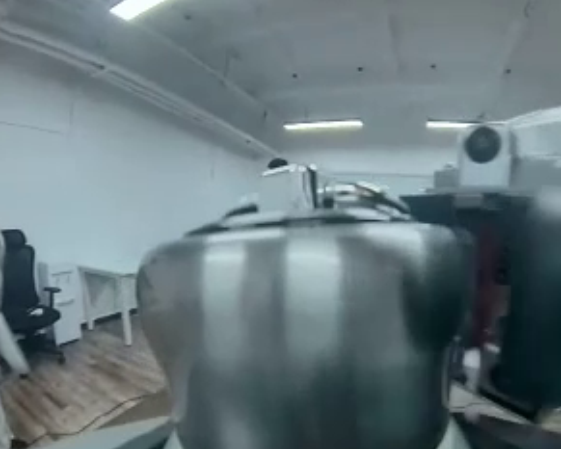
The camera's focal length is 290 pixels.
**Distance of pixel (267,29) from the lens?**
3.610 metres

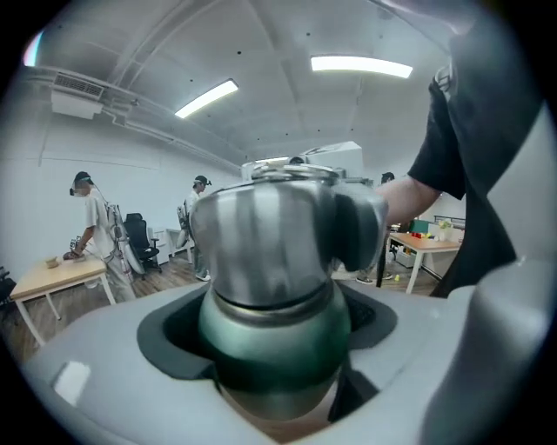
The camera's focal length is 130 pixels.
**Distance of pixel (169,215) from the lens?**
2.772 metres

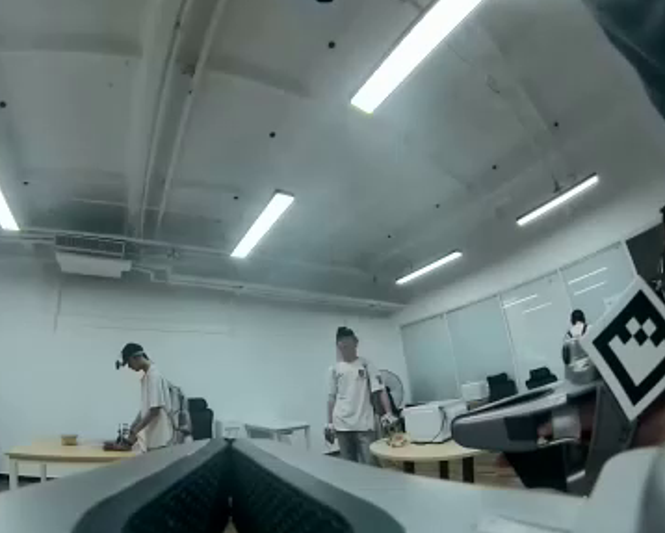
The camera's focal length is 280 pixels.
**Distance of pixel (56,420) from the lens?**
1.976 metres

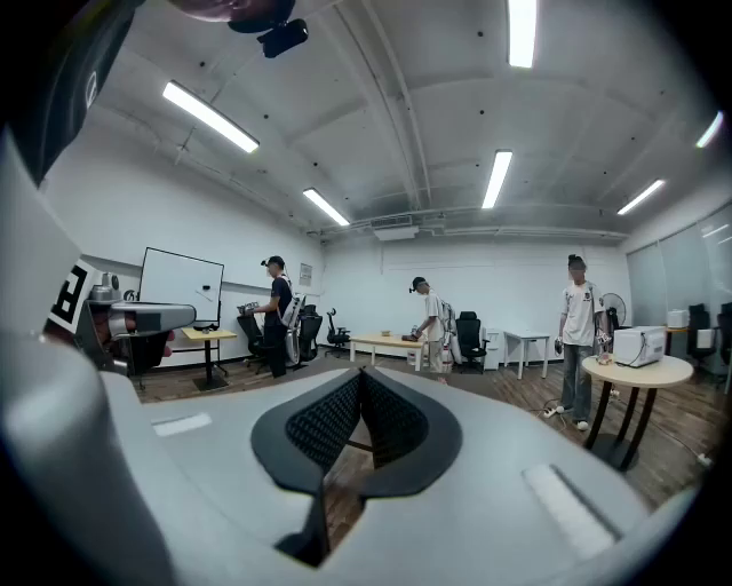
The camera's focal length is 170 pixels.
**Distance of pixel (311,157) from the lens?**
2.354 metres

